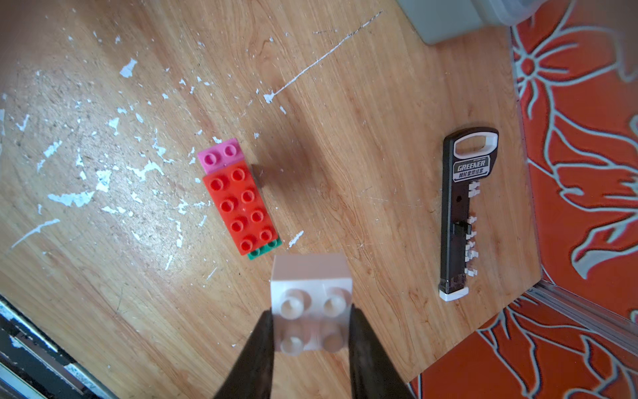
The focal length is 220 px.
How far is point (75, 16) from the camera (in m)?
0.206
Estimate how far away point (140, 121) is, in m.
0.236
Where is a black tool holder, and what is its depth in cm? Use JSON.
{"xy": [466, 168], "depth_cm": 34.5}
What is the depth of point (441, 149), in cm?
34.4
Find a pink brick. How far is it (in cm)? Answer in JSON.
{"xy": [224, 154], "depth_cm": 17.3}
